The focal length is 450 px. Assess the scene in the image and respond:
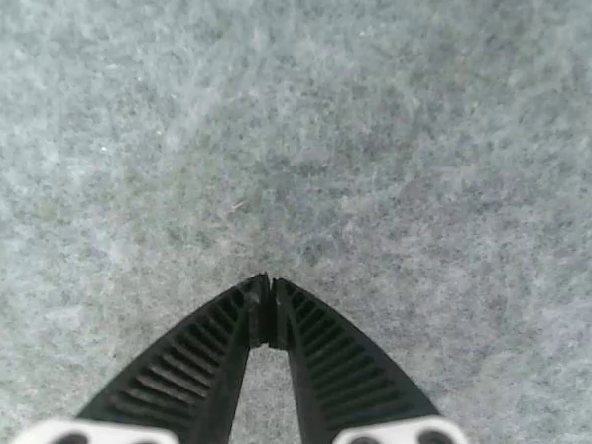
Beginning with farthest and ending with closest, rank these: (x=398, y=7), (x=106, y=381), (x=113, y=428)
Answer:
(x=106, y=381) → (x=398, y=7) → (x=113, y=428)

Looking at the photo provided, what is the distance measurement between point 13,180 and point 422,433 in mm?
116

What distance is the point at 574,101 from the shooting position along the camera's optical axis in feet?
0.387

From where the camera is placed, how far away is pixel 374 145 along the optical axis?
0.120 metres

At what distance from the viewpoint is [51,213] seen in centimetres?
12.2

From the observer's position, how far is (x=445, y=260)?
5.06 inches

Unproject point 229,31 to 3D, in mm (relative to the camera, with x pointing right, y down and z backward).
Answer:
(-17, -48, -112)

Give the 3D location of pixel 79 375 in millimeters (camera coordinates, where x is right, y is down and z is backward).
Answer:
(-64, 45, -134)

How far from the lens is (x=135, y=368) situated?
0.091m

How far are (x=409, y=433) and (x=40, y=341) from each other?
0.109 meters

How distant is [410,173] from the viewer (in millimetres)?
122

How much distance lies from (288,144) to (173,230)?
4.0 centimetres

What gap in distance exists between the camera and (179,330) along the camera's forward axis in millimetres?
102

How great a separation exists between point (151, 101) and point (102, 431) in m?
0.078

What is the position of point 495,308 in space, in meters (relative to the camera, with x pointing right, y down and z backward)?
(0.059, 0.026, -0.133)

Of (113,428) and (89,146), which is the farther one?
(89,146)

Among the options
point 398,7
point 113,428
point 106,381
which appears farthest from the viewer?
point 106,381

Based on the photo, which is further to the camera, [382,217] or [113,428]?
[382,217]

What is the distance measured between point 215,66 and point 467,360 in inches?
4.42

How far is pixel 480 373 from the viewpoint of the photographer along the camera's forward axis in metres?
0.139

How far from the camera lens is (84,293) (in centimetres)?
12.7

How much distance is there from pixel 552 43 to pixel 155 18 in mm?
101
